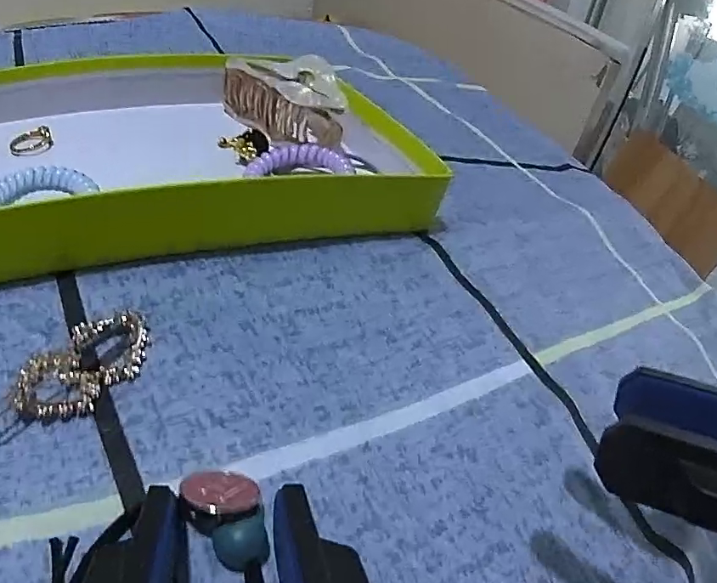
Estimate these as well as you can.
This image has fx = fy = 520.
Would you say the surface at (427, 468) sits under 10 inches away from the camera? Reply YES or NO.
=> YES
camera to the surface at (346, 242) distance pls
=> Along the camera's viewing axis, the surface at (346, 242) is 9 inches out.
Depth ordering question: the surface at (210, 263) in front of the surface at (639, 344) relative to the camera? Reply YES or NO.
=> YES
